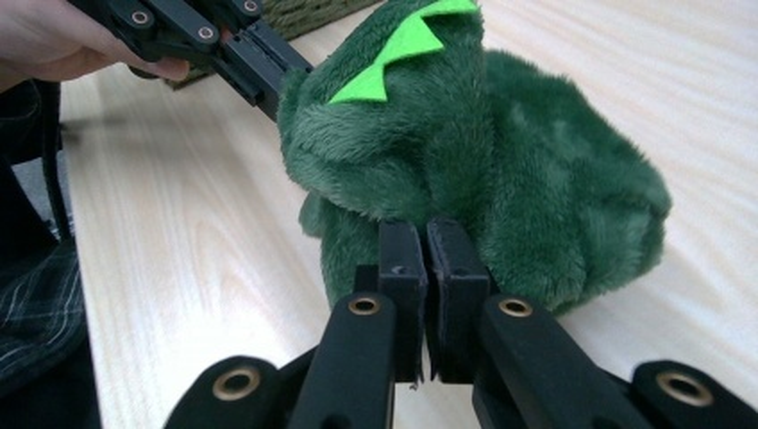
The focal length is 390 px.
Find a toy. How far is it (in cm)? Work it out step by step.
Location: (501, 170)
Edge pixels: (282, 148), (646, 160)
Span in the image = sqrt((646 - 282)^2 + (160 - 148)^2) = 364 px
Real span: about 11.5 cm
Depth = focal length * real span / span in the image = 390 * 11.5 / 364 = 12.3 cm
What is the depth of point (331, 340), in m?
0.060
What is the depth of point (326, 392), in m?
0.050
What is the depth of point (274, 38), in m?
0.160
